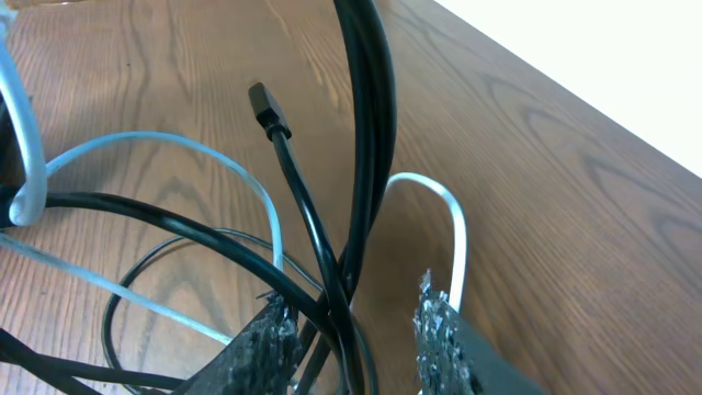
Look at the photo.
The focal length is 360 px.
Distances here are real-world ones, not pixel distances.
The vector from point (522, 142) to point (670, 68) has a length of 0.18 meters.
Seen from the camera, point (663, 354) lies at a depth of 0.27 meters.
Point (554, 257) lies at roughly 0.33 meters from the camera.
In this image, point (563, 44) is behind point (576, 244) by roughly 0.19 meters.
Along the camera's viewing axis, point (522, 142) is 0.45 meters out.
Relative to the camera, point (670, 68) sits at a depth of 0.41 meters.
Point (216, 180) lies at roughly 0.38 meters from the camera.
